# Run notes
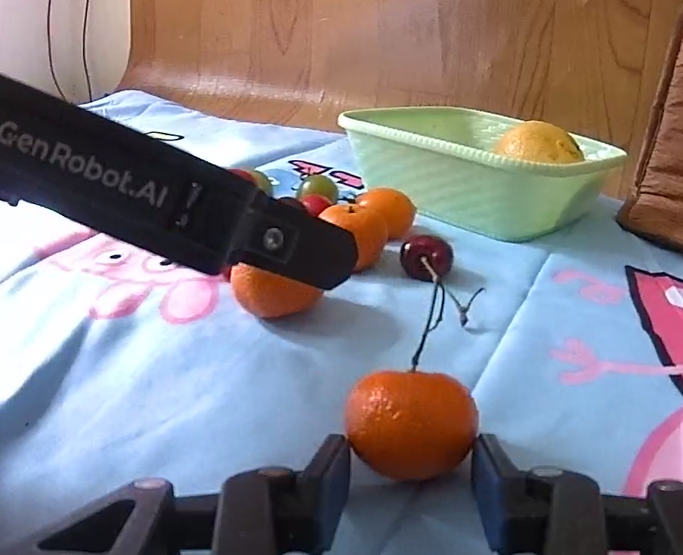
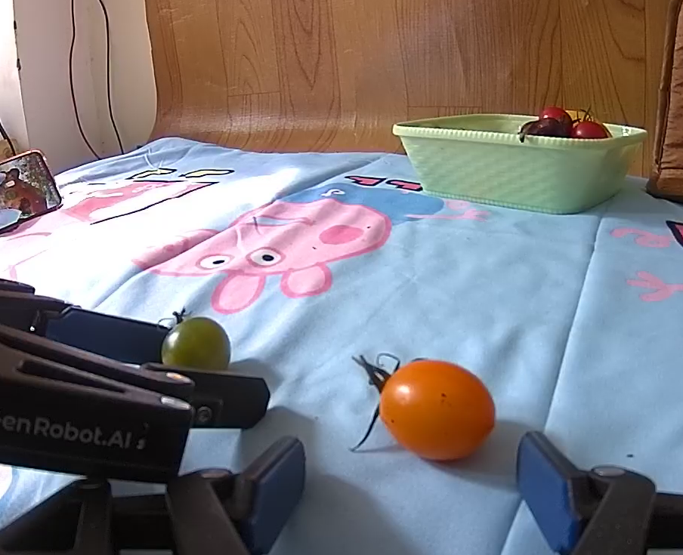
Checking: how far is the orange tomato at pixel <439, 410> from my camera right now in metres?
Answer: 0.155 m
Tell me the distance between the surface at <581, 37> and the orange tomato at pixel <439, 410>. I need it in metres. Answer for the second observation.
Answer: 0.500 m
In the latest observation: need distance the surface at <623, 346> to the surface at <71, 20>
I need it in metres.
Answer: 0.931 m
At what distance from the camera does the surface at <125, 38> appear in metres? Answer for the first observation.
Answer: 0.748 m
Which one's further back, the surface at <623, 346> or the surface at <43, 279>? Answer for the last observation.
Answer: The surface at <43, 279>
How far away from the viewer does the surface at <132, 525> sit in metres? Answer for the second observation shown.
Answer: 0.082 m
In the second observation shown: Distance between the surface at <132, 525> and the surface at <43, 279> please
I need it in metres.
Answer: 0.304 m
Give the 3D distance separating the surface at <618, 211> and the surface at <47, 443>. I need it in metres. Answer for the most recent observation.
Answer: 0.376 m
